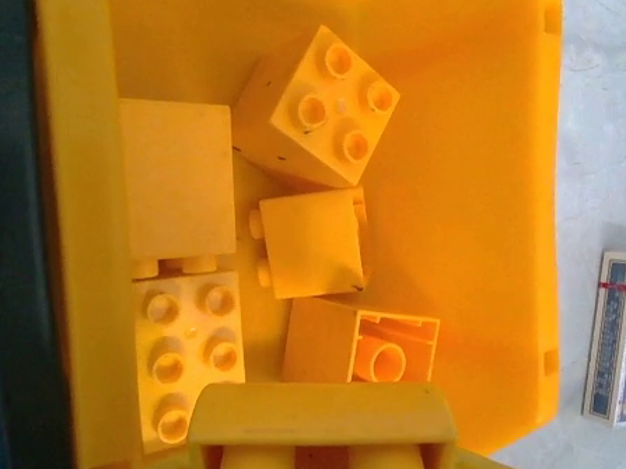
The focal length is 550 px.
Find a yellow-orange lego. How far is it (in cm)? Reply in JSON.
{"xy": [314, 111], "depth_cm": 14.7}
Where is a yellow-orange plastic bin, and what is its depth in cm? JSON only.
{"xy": [151, 16], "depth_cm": 15.7}
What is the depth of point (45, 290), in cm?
8.5
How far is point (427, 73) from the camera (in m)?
0.16
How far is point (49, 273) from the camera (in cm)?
8.5
